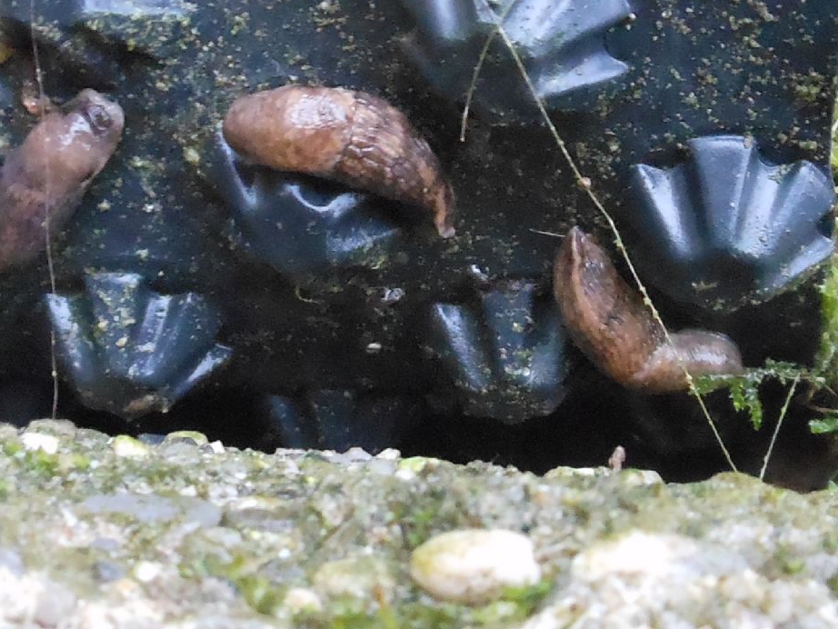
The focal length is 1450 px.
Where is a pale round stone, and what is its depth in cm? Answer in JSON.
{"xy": [474, 564], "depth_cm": 11.2}
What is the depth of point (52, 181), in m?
0.15
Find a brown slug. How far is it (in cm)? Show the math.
Pixel: (341, 143)
Edge pixels: (233, 104), (453, 192)
Size in pixels = √((453 - 233)² + (192 - 104)²) = 237 px
Physical size ≈ 2.3 cm
Distance = focal length × physical size / size in pixels = 1450 × 2.3 / 237 = 14.1 cm
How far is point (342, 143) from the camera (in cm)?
14.0
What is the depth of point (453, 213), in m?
0.15
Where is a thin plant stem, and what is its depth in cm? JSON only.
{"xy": [577, 174], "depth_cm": 14.3}
